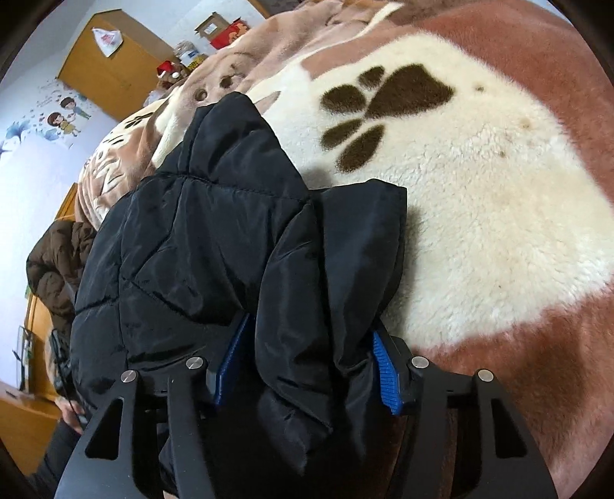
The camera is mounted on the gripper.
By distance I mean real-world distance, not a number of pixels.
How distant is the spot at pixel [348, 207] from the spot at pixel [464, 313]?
74 mm
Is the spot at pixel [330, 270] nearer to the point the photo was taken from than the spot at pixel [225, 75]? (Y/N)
Y
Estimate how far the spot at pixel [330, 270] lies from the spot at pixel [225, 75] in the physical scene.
507 mm
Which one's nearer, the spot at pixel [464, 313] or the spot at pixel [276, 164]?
The spot at pixel [464, 313]
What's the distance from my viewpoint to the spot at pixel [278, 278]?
96 mm
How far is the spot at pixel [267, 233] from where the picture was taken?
105 mm
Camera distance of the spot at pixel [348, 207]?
106 mm
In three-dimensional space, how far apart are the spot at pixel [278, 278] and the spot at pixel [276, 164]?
58 mm
